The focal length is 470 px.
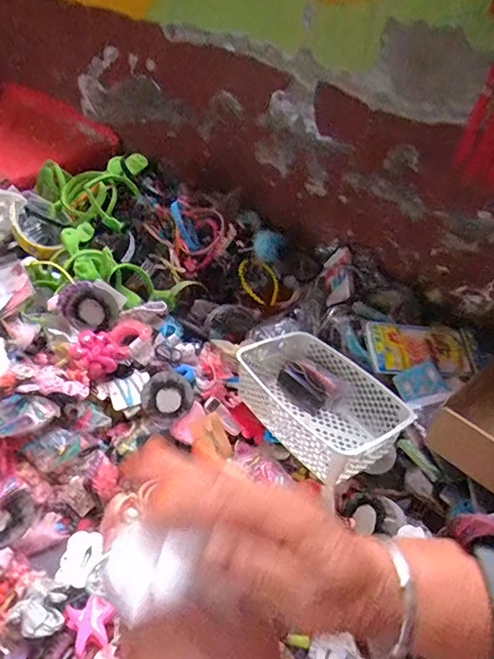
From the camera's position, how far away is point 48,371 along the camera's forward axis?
2.637 feet

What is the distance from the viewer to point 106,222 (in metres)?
1.013

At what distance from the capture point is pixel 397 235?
1161mm

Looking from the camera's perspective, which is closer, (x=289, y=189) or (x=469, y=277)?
(x=469, y=277)

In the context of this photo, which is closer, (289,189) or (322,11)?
(322,11)

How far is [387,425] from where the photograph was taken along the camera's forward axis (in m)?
0.833

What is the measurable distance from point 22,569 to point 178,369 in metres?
0.406

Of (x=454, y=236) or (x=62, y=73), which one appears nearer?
(x=454, y=236)

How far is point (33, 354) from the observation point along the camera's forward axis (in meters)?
0.858

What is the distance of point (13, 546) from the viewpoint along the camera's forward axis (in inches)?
28.95

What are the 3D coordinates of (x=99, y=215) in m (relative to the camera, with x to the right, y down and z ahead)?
(-0.325, -0.250, 1.027)

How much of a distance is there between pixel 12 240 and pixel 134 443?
0.543 m

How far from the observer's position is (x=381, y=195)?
1134 mm

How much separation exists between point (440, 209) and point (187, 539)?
1.046 m

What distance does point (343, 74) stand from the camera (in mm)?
1042

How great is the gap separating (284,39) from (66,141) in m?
0.855

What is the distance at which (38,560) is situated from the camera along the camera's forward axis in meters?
0.740

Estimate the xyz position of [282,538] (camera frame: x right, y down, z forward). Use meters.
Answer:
(0.017, 0.100, 0.222)

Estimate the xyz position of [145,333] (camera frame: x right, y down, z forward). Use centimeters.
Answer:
(-20.0, 0.7, 92.1)

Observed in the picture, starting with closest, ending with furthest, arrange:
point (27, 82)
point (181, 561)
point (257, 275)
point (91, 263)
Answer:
point (181, 561) < point (91, 263) < point (257, 275) < point (27, 82)

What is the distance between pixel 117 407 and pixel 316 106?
0.835 meters

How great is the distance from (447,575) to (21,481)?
0.716 metres

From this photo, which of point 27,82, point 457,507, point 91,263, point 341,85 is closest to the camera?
point 457,507
